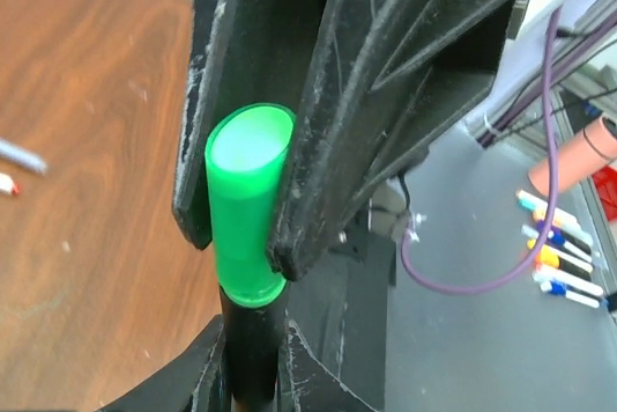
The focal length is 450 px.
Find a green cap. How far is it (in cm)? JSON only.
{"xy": [247, 145], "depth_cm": 8.0}
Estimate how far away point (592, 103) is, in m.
1.13
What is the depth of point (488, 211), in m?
0.66
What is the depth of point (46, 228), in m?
0.37
